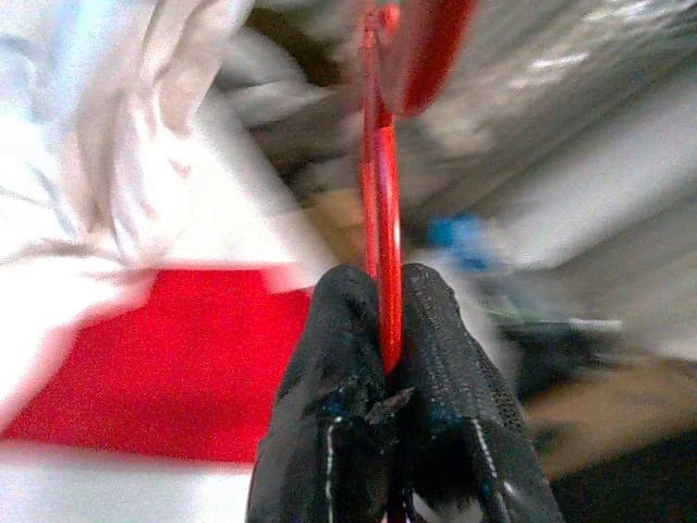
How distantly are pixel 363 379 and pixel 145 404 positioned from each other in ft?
0.957

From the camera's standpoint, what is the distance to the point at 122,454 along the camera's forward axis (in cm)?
28.1

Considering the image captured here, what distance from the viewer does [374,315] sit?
0.246 ft

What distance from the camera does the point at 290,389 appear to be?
63 millimetres

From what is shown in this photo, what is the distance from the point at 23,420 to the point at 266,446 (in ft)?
0.864

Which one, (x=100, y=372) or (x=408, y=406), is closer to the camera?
(x=408, y=406)

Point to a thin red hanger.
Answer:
(382, 185)

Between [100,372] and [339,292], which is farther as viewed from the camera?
[100,372]

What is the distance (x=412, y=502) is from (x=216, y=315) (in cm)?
37.5

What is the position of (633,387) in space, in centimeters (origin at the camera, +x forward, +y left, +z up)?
(82.7, -53.3, -23.8)

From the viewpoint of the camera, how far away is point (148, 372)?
31.9 centimetres

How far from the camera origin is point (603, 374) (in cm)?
86.8

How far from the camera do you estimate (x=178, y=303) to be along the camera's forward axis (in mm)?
384

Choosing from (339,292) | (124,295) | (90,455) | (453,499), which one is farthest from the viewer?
(124,295)

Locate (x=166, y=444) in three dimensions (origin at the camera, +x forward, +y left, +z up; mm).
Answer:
(304, 122, -125)

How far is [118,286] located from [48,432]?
0.382ft

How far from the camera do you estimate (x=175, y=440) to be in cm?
31.0

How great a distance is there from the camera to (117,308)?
33.2cm
